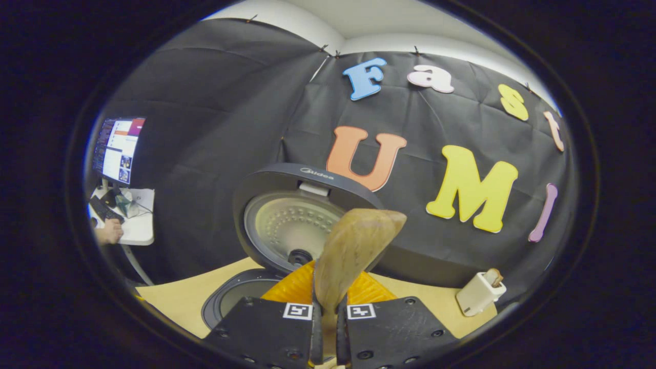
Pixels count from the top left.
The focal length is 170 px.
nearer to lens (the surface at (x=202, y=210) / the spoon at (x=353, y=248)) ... The spoon at (x=353, y=248).
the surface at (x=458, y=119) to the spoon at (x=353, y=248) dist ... 31.9 inches.
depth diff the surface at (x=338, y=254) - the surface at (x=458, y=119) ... -16.0 inches.
